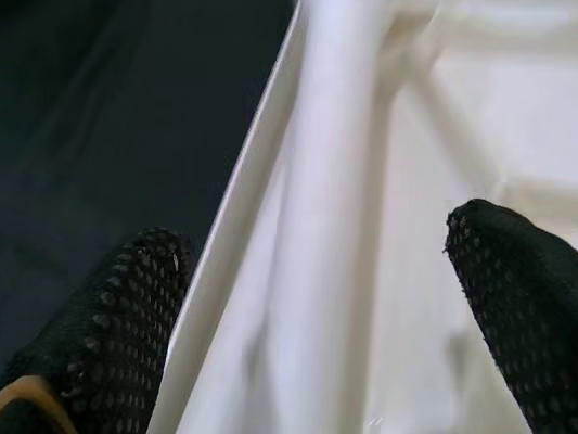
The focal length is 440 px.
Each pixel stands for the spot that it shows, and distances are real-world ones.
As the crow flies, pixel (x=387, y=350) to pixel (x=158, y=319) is 10.1 centimetres.
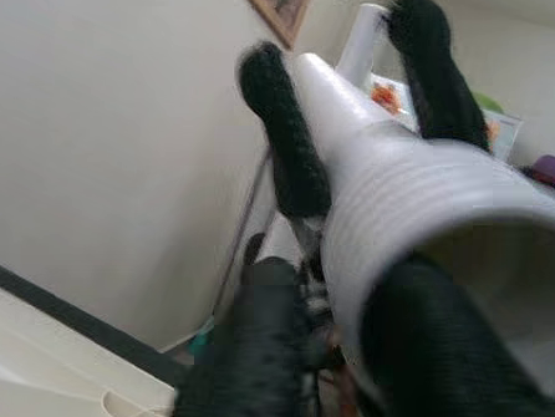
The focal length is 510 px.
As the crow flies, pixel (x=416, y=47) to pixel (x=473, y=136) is 3.5 centimetres.
